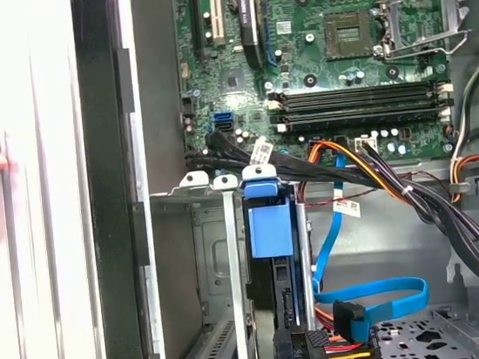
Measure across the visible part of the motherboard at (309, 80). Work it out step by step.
Real size ~ 24.5 cm
Edges: (180, 80), (448, 80)
Size in the image = 448 - 180 = 268 px
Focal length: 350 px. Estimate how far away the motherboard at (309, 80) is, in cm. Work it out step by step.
Depth = focal length * real size / size in the image = 350 * 24.5 / 268 = 32.0 cm
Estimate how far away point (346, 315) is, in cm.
16.7
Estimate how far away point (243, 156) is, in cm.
25.9
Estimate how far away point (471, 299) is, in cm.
31.2
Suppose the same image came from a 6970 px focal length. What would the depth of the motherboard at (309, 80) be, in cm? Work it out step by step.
Depth = focal length * real size / size in the image = 6970 * 24.5 / 268 = 637.2 cm
